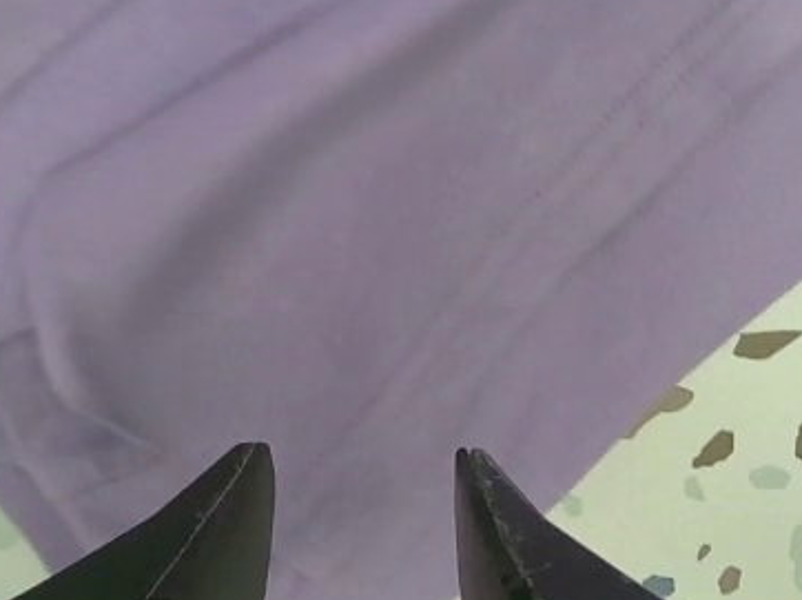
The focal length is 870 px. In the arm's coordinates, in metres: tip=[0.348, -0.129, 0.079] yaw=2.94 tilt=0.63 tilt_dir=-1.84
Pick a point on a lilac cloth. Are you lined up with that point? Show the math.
Lilac cloth: at (362, 125)
Spot straight below the gripper: (359, 360)
Error right in the picture ≈ 0.002 m
Error up in the picture ≈ 0.056 m
Picture right, in the arm's axes = (cos(yaw), sin(yaw)) = (cos(2.94), sin(2.94)) = (-0.980, 0.200)
Picture up, in the arm's axes = (-sin(yaw), cos(yaw)) = (-0.200, -0.980)
Move = error right × picture right + error up × picture up = 0.002 × (-0.980, 0.200) + 0.056 × (-0.200, -0.980) = (-0.013, -0.054) m
Goal = tip + move = (0.348, -0.129) + (-0.013, -0.054) = (0.335, -0.183) m
Length of the move = √((-0.013)² + (-0.054)²) = 0.056 m
Lined up (within 0.02 m)? 0.056 ≥ 0.02, so no
